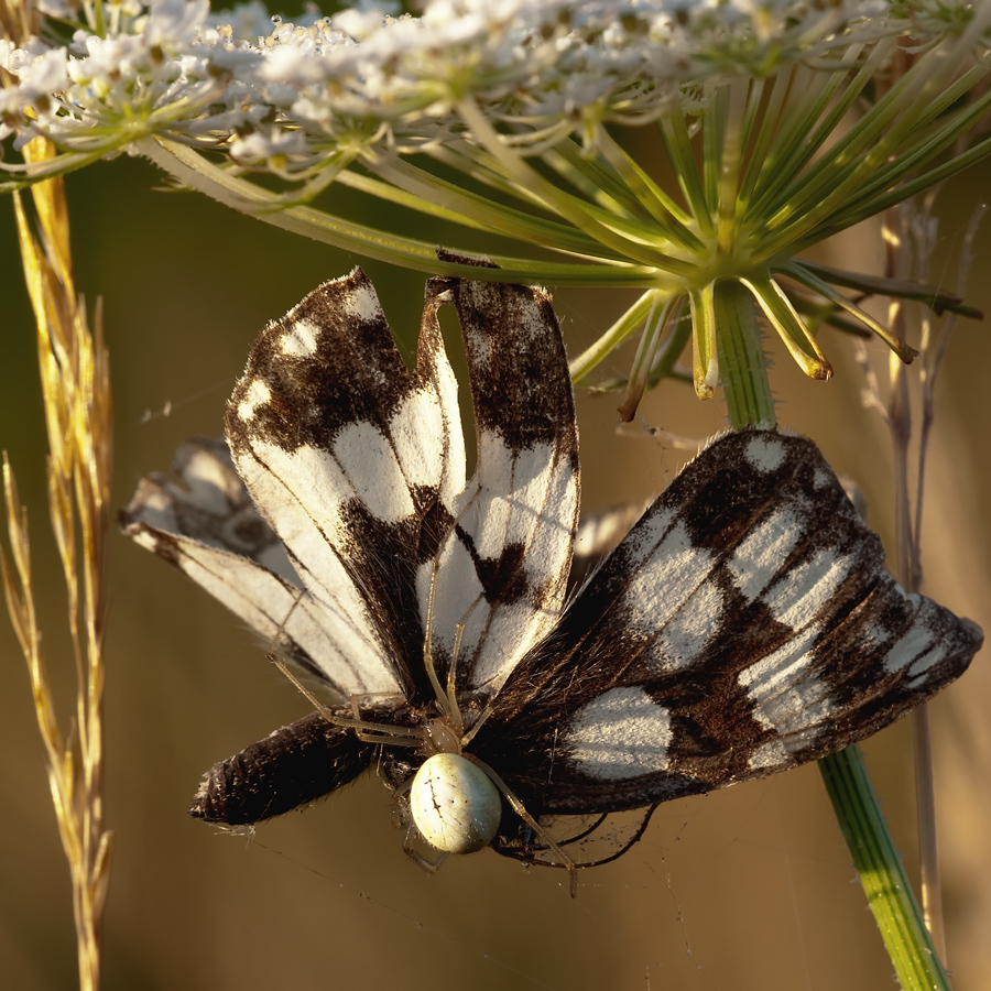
Q: Estimate depth: the black and white butterfly. Answer in meters. No need to be exact. Reply in plain English.
A: The black and white butterfly sits about 0.07 metres away.
